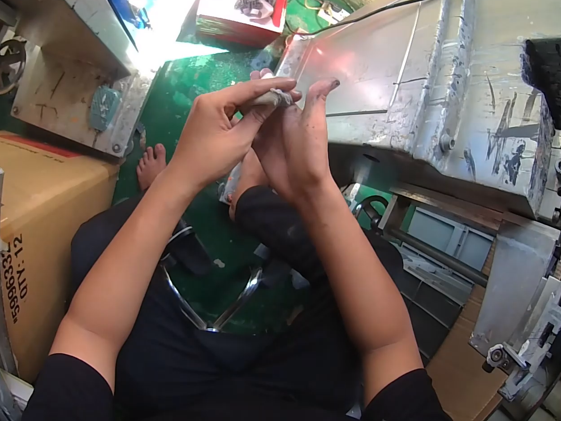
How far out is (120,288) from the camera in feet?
0.83

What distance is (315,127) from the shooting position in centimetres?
24.6

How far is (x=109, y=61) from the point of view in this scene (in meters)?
0.51

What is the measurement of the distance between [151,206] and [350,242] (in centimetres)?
21.1

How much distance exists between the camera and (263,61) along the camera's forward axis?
0.81 meters

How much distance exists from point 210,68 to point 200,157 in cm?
65.0

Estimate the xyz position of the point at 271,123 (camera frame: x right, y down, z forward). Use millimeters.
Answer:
(-9, -95, 291)

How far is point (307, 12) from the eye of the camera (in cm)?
78.7

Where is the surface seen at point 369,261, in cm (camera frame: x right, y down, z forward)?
(10.2, 5.8, 29.9)

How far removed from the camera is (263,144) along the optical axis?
0.31m

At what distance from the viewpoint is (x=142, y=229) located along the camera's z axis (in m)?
0.25

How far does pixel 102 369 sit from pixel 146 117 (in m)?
0.73

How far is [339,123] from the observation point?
41.9 centimetres

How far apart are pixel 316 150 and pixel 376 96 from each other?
0.598 ft

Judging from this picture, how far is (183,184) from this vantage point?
0.833ft

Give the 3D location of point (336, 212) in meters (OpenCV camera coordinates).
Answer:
(0.058, 0.002, 0.282)
